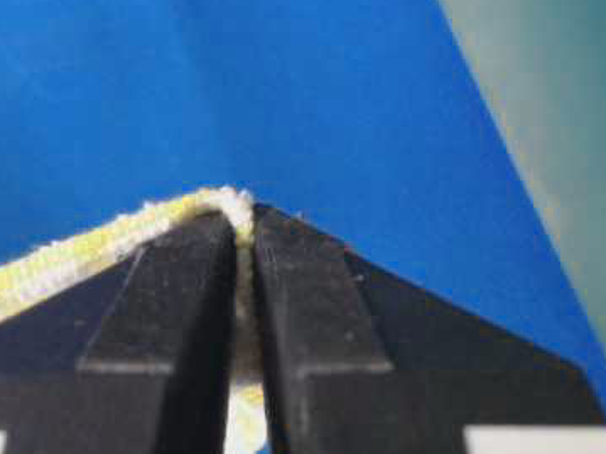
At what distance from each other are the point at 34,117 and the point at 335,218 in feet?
0.280

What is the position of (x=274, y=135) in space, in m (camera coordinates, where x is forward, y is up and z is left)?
(0.301, 0.025, 0.008)

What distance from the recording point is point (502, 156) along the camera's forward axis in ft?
1.021

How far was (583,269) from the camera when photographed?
304 millimetres

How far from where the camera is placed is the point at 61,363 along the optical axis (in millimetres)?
84

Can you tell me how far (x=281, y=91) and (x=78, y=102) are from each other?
5.6cm

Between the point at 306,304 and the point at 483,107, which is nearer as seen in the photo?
the point at 306,304

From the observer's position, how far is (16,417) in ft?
0.248

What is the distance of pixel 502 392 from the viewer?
0.268 ft

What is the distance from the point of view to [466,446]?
7.6 cm

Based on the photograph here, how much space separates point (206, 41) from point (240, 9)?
1.4cm

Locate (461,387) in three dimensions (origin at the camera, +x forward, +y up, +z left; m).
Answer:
(0.082, -0.012, -0.012)

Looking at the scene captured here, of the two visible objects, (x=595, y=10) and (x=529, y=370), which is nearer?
(x=529, y=370)

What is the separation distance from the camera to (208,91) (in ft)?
0.988

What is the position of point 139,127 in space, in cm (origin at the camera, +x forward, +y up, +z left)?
(29.5, 2.7, 4.4)

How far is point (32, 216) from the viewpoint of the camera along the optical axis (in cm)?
28.4

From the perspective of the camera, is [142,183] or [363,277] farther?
[142,183]

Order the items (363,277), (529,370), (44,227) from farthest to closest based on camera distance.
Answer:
1. (44,227)
2. (363,277)
3. (529,370)

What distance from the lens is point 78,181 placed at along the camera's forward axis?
288 millimetres

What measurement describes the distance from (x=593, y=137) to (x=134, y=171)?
131 mm

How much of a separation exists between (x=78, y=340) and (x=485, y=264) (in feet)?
0.725

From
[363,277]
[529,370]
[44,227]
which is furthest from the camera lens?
[44,227]
